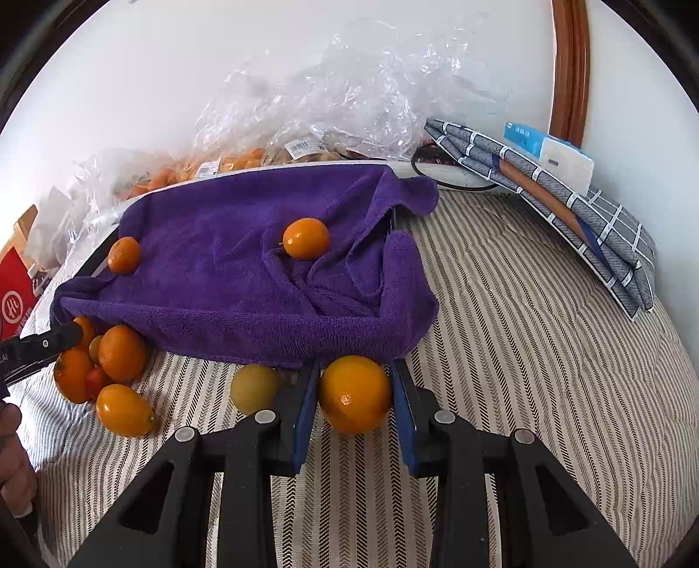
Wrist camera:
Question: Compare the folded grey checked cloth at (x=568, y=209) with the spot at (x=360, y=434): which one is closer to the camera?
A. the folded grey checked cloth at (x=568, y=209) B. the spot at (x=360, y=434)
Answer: B. the spot at (x=360, y=434)

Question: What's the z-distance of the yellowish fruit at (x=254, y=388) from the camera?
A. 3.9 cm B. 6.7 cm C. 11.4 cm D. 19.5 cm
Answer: C. 11.4 cm

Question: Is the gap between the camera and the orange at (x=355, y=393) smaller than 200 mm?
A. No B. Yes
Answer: B. Yes

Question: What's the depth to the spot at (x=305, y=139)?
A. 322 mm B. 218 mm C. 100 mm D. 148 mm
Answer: A. 322 mm

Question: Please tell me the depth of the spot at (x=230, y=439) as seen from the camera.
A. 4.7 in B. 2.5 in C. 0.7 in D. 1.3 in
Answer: B. 2.5 in

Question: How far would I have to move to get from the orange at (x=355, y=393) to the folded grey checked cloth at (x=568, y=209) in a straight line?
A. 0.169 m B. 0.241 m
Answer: B. 0.241 m

